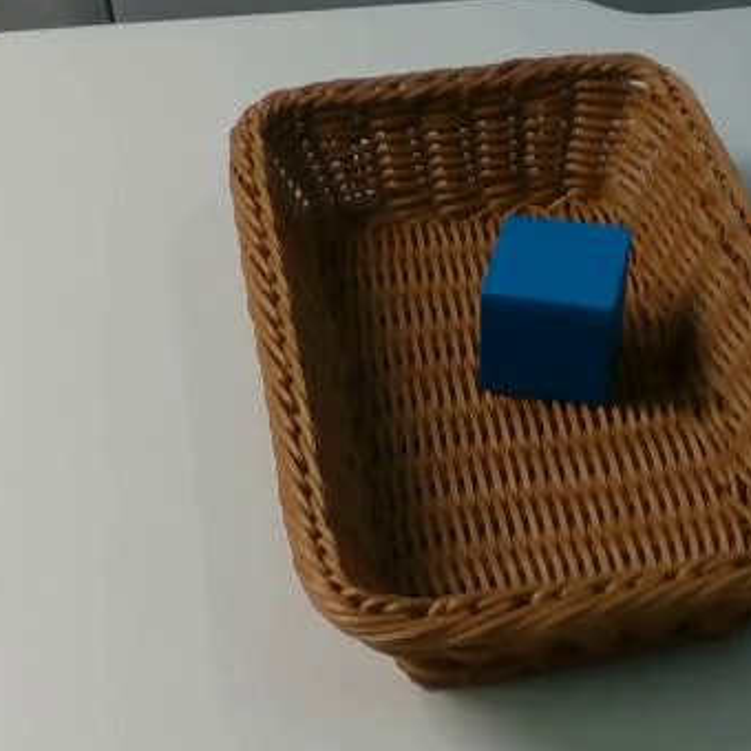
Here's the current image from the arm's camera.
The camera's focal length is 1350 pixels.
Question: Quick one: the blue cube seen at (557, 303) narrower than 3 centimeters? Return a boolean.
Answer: false

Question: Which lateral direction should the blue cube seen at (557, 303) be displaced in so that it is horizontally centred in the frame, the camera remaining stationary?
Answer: left

